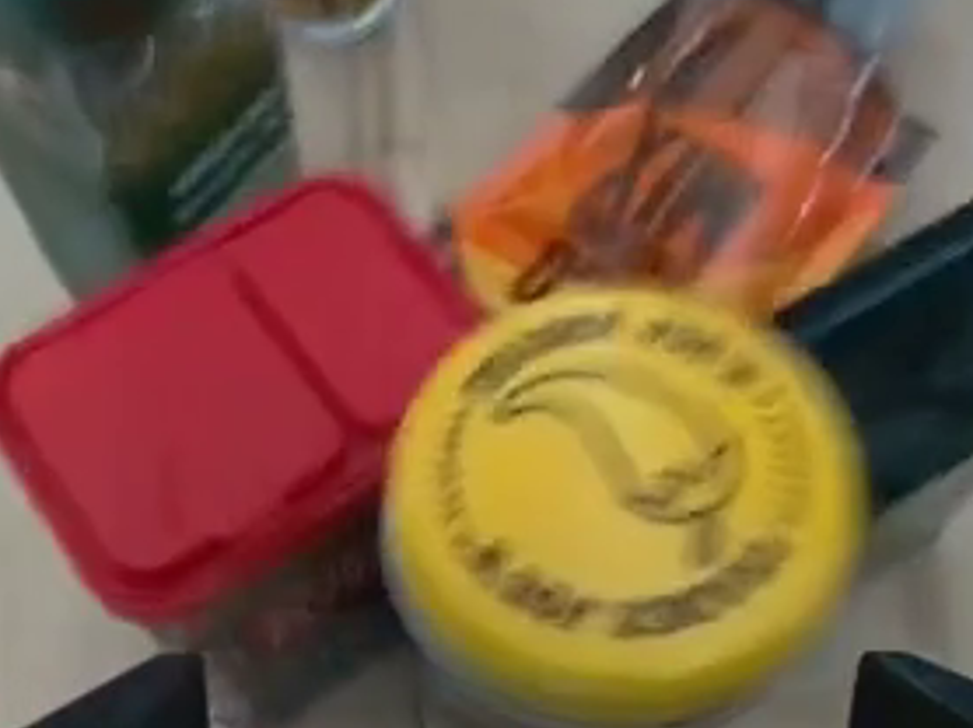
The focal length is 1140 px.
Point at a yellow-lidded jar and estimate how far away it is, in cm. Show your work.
Pixel: (628, 467)
Edge pixels: (430, 374), (752, 696)
Size in pixels = sqrt((752 - 430)^2 + (696 - 374)^2) = 455 px
Actual size: about 4.8 cm
Depth = focal length * actual size / size in pixels = 1140 * 4.8 / 455 = 12.0 cm
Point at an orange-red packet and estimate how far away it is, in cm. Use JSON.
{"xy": [705, 176], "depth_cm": 23.9}
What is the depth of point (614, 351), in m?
0.12
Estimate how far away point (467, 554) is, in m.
0.12
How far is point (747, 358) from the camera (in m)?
0.12
